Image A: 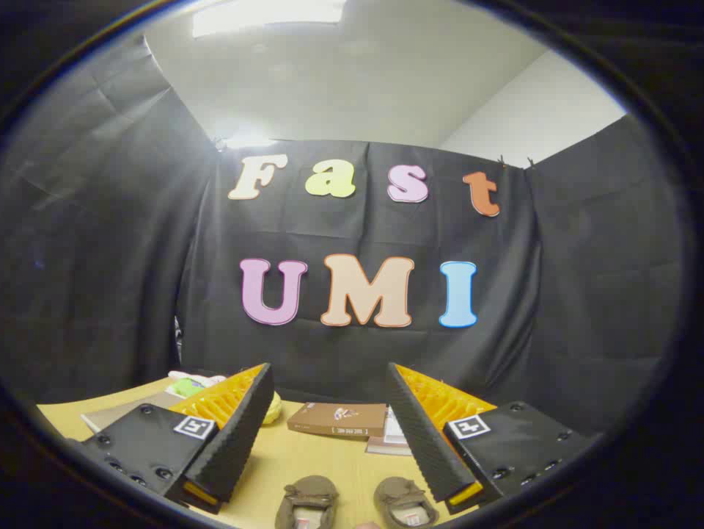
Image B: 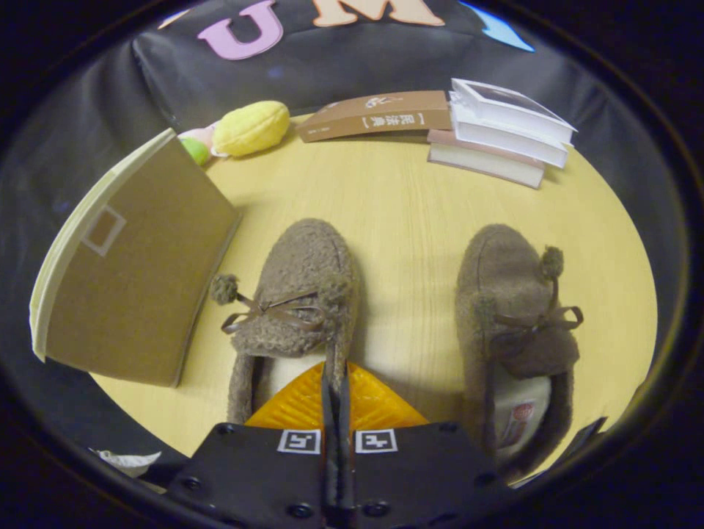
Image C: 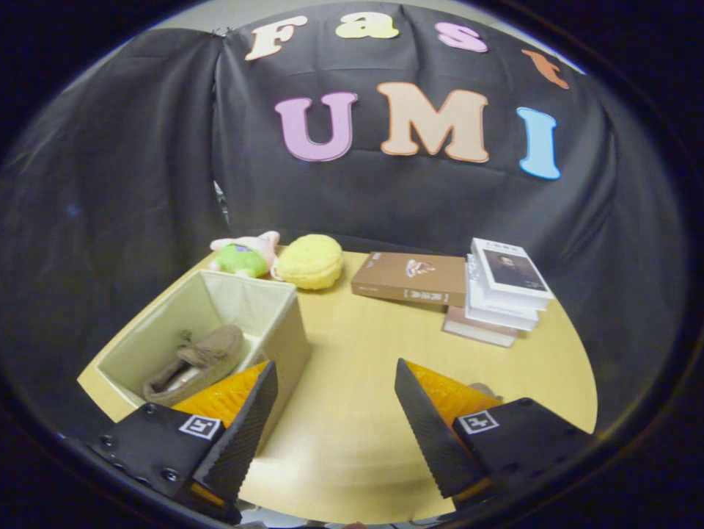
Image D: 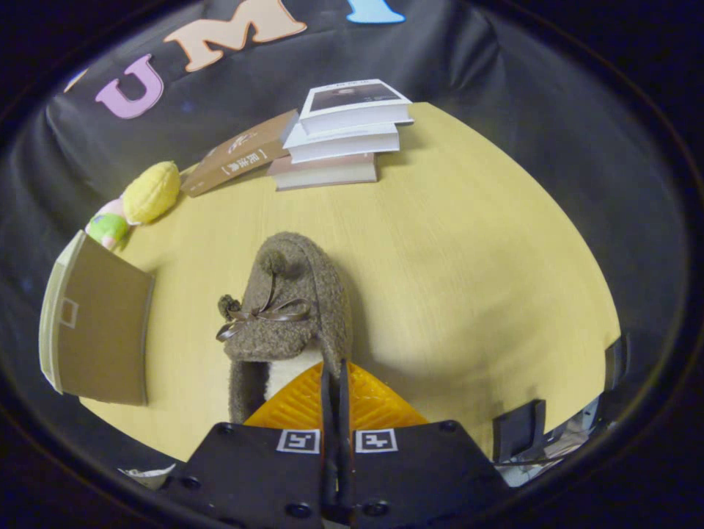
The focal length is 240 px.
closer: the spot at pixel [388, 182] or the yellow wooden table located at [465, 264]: the yellow wooden table located at [465, 264]
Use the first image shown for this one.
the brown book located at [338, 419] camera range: 52.9 cm
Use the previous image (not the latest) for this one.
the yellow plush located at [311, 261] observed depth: 55.6 cm
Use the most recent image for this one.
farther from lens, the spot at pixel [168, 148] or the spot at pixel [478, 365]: the spot at pixel [168, 148]
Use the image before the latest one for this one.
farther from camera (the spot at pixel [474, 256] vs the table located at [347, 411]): the spot at pixel [474, 256]
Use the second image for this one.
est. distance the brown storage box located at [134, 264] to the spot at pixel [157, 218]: 5.6 cm
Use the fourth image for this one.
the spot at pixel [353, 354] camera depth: 22.1 cm
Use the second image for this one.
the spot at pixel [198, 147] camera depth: 40.3 cm
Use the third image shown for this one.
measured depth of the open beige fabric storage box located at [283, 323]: 29.1 cm
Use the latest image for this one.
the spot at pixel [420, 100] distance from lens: 54.6 cm
